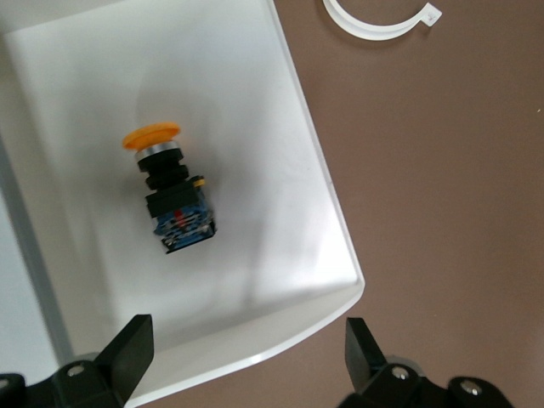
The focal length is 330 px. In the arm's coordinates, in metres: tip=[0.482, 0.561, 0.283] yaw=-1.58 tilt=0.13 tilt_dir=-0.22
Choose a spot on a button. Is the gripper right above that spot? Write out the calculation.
Button: at (170, 192)
Going straight down, the gripper lands at: (255, 288)
Offset right in the picture ≈ -0.053 m
Offset up in the picture ≈ 0.070 m
Picture right, in the arm's axes = (cos(yaw), sin(yaw)) = (cos(-1.58), sin(-1.58)) = (-0.009, -1.000)
Picture up, in the arm's axes = (-sin(yaw), cos(yaw)) = (1.000, -0.009)
Move = offset right * picture right + offset up * picture up = -0.053 * (-0.009, -1.000) + 0.070 * (1.000, -0.009) = (0.070, 0.052) m
New position = tip + move = (0.482, 0.561) + (0.070, 0.052) = (0.552, 0.613) m
Distance to move = sqrt(0.070^2 + 0.052^2) = 0.087 m
Lined up (within 0.02 m)? 0.087 >= 0.02, so no
